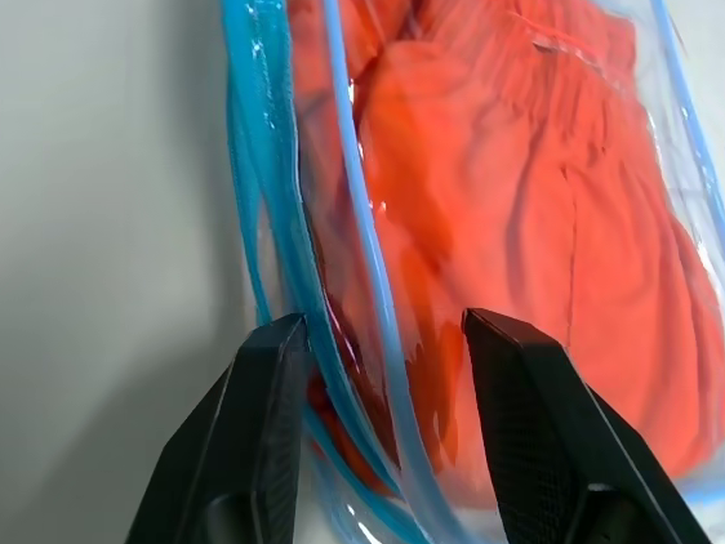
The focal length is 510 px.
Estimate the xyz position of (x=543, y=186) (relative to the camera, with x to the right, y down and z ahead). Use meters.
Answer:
(0.049, -0.023, 0.139)

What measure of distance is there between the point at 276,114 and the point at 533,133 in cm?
7.6

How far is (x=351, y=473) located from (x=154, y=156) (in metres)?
0.086

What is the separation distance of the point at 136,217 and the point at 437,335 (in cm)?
7.3

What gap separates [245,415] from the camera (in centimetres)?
6.6

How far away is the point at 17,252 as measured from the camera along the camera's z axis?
103mm

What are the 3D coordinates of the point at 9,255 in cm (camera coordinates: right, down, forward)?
(-7.1, -0.3, 10.2)

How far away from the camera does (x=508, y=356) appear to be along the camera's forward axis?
77 millimetres

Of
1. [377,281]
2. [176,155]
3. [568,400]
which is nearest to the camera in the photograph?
[568,400]

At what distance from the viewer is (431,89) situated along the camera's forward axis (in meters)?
0.125

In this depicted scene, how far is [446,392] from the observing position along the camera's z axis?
3.83 inches

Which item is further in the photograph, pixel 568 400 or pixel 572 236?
pixel 572 236

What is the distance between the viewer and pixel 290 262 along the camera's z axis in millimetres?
102

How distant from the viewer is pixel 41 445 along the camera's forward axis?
9.2 centimetres

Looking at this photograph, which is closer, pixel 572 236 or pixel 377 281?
pixel 377 281

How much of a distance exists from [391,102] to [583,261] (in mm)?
69

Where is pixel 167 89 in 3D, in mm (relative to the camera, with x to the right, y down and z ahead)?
(-50, -46, 130)

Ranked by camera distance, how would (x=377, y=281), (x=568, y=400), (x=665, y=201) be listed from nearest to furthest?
(x=568, y=400), (x=377, y=281), (x=665, y=201)

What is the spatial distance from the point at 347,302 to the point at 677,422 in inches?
4.20

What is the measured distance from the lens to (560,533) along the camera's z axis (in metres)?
0.062

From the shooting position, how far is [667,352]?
0.145 meters

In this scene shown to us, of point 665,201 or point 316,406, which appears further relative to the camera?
point 665,201

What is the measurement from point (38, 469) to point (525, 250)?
11.3 cm
